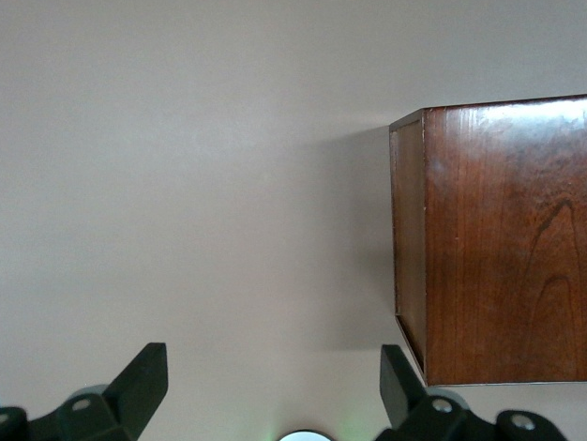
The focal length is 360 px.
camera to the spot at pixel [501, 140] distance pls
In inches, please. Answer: 15.8 in
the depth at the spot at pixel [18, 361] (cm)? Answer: 73.9 cm
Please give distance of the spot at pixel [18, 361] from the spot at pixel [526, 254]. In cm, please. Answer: 93.0 cm
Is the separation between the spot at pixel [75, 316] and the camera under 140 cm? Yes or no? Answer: yes
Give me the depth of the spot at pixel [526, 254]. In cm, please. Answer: 41.8 cm
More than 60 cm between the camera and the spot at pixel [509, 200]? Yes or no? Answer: no
